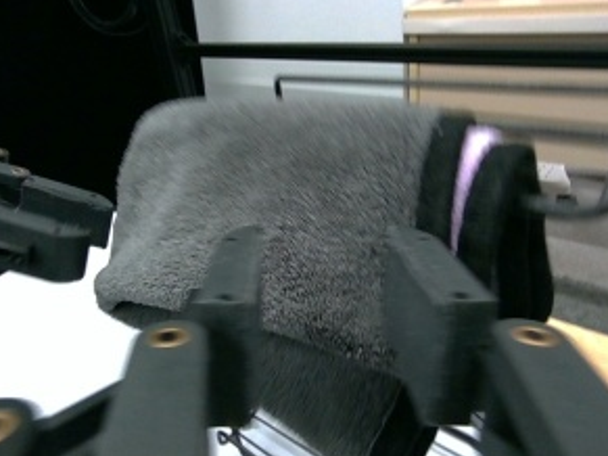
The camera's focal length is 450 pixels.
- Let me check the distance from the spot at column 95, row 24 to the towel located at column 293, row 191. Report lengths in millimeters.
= 1579
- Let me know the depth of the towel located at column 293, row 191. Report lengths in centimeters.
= 15.1
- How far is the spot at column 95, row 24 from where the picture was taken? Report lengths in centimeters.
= 142.8
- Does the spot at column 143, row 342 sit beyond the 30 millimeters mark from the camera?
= yes
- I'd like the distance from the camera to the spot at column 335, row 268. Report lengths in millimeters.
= 137
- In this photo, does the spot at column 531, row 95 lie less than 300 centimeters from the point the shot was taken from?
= yes
